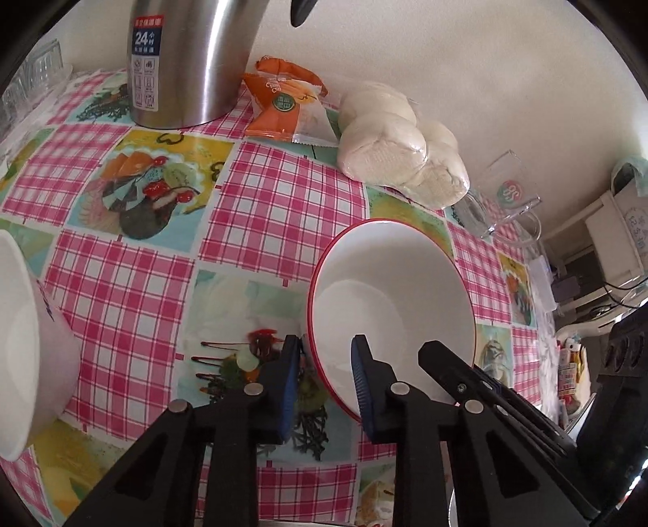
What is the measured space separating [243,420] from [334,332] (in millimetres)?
98

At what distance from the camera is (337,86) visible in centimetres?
26.8

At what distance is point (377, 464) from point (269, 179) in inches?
9.27

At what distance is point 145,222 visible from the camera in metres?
0.136

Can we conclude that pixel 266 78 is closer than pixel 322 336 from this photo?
No

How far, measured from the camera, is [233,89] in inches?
7.06

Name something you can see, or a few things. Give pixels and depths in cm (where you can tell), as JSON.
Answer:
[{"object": "red-rimmed bowl", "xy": [389, 300], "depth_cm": 17.6}, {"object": "plain white bowl", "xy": [24, 349]}, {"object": "orange snack packet", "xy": [284, 110], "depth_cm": 17.6}, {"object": "checked tablecloth", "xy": [134, 308], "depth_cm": 11.8}, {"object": "steel flask", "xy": [190, 61]}]

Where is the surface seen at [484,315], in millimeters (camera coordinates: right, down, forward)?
(186, 43, 242)

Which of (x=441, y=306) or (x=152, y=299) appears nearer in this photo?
(x=152, y=299)

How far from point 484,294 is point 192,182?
1.060 feet

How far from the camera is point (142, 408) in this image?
0.329ft

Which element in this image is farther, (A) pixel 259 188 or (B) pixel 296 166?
(B) pixel 296 166

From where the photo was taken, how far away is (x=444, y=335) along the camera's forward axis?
150 millimetres

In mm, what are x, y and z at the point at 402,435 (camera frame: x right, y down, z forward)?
(23, 46, 60)

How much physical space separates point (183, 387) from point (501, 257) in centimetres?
42.1

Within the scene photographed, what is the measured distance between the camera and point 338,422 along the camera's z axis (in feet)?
0.474

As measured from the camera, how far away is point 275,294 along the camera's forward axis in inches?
6.23

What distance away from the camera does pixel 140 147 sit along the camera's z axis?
0.493 ft
